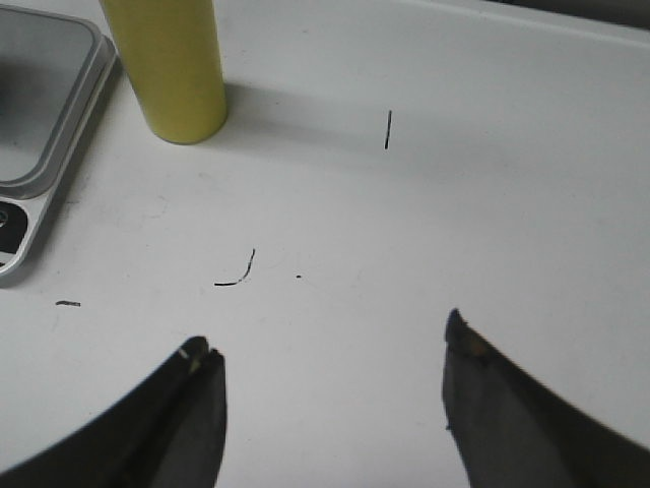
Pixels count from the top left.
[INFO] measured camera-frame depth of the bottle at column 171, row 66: 30.7 cm
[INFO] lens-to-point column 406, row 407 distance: 31.4 cm
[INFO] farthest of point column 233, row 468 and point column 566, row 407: point column 233, row 468
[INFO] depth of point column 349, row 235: 36.2 cm
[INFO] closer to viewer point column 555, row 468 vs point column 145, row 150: point column 555, row 468
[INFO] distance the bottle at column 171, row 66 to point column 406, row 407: 25.5 cm
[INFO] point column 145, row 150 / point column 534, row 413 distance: 35.2 cm
